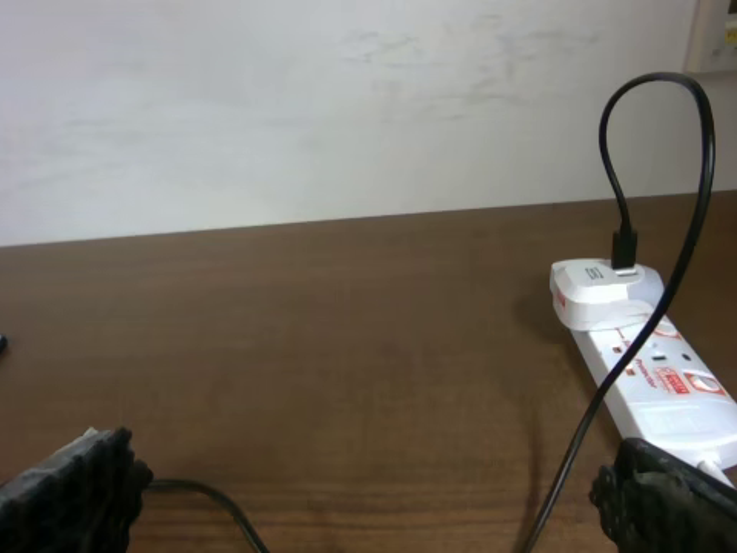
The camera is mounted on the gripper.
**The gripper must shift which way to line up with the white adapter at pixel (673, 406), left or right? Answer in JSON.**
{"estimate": "right"}

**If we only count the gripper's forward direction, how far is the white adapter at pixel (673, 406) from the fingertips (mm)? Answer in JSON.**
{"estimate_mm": 154}

